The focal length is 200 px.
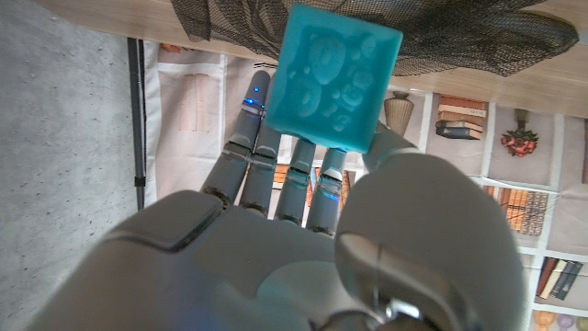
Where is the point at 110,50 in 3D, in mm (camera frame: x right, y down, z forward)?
(-499, -303, 546)

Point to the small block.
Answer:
(334, 75)

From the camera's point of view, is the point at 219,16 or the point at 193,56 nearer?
the point at 219,16

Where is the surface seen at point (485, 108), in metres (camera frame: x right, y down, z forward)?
(0.478, -0.153, 0.520)

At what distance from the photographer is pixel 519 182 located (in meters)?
0.533

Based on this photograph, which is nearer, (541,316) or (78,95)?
(78,95)

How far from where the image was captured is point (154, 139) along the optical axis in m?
0.536

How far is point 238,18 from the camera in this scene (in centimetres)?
31.2

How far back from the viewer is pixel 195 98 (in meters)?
0.517

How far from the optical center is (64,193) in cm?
48.2

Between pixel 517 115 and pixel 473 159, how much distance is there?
0.505ft

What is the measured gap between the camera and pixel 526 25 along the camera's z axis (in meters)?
0.238

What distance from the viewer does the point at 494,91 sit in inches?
17.65

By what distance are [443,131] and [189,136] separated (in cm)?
65.0

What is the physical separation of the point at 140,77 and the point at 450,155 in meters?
0.810

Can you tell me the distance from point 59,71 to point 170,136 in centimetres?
23.3

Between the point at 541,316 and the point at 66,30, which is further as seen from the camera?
the point at 541,316

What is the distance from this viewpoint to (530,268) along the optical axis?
55.1 centimetres
